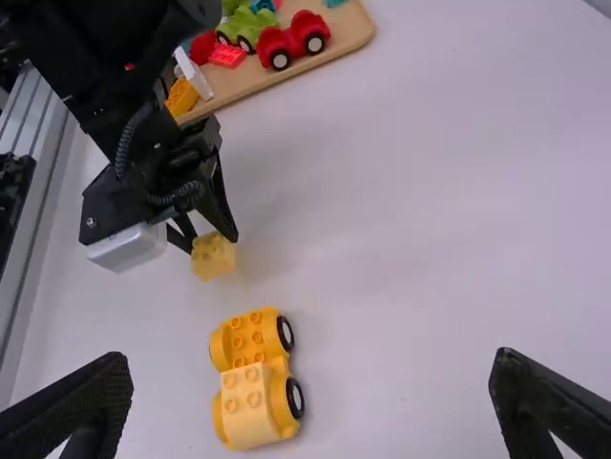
Query: The gripper tips — how far from the black-rimmed wheel at pixel (296, 399)?
Result: 18.5 centimetres
Query: I need the distance from the fingertips to the studded yellow block at pixel (213, 253).
Result: 23.3 centimetres
